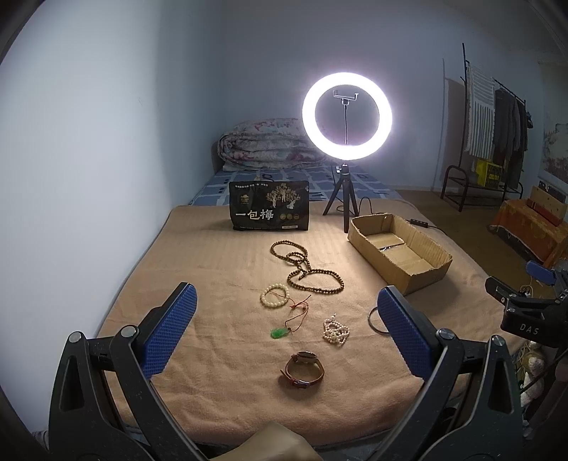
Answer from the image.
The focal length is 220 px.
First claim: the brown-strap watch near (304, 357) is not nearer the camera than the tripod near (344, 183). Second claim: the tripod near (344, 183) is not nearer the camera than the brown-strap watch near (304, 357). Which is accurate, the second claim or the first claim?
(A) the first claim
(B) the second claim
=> (B)
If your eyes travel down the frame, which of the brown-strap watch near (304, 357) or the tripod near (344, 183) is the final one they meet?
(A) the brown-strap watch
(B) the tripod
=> (A)
